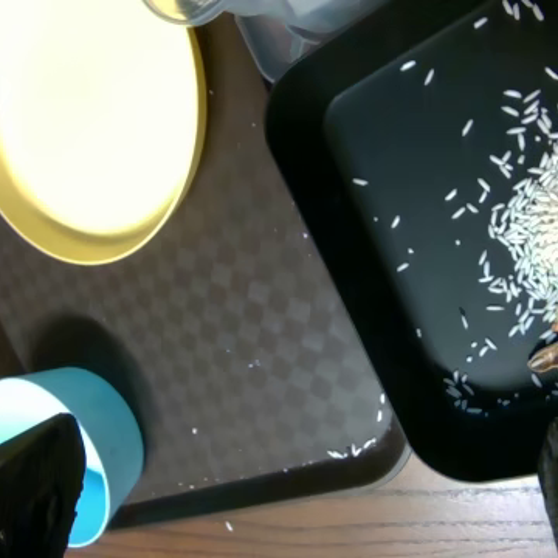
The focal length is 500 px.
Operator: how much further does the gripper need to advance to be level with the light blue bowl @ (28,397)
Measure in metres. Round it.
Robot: Around 0.18 metres forward.
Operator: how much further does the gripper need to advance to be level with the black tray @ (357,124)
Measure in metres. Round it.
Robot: Around 0.17 metres forward.
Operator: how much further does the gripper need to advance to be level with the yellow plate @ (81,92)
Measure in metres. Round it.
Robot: Around 0.24 metres forward.
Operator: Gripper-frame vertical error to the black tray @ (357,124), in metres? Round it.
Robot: The gripper should go 0.04 metres up.
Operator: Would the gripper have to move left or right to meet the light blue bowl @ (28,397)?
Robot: Should be left.
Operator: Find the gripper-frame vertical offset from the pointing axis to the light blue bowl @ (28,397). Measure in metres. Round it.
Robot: You'd move 0.13 metres down.
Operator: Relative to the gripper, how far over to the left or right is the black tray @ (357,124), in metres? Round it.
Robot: About 0.02 metres right, I think.
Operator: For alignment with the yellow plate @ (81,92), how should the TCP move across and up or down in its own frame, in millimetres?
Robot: Shift 133 millimetres left and 48 millimetres up.
